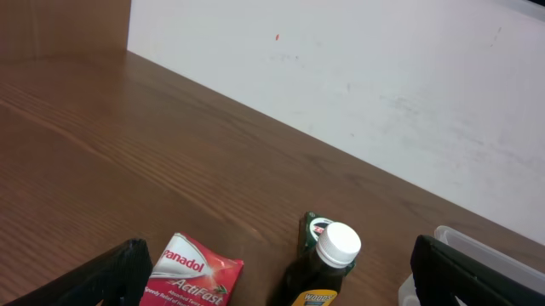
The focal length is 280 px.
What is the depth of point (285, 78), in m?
0.588
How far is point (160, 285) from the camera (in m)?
0.205
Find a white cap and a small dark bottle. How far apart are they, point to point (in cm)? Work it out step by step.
White cap: pixel (339, 243), depth ≈ 20.4 cm
Small dark bottle: pixel (309, 286), depth ≈ 21.7 cm
Offset across the image ≈ 4.3 cm
Depth offset = 21.7 - 20.4 = 1.3 cm
Total distance = sqrt(offset across the image^2 + depth offset^2) = sqrt(4.3^2 + 1.3^2) = 4.5 cm
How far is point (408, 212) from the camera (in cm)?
49.7
